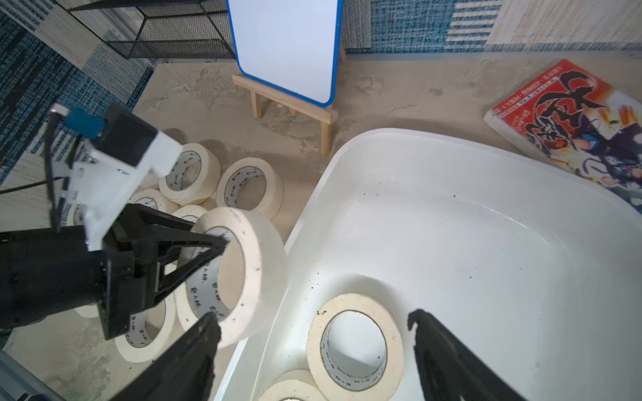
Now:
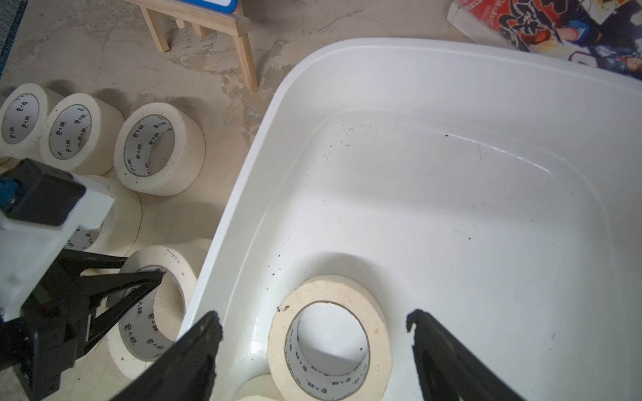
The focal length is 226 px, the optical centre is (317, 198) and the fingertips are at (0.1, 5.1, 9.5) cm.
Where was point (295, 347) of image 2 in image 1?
[326, 348]
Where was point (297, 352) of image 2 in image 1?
[327, 352]
